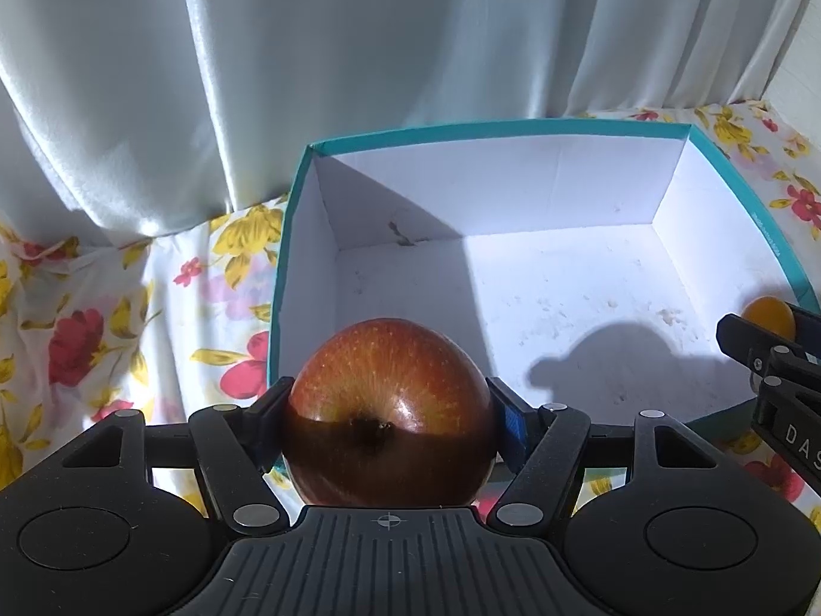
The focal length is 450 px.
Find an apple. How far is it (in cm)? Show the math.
Pixel: (386, 385)
Edge pixels: (285, 412), (493, 412)
Size in the image = 493 - 285 = 208 px
Actual size ~ 5.5 cm
Distance = focal length * actual size / size in the image = 450 * 5.5 / 208 = 11.9 cm
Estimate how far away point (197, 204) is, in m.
0.386
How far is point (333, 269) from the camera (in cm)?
34.0
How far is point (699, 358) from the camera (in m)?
0.264
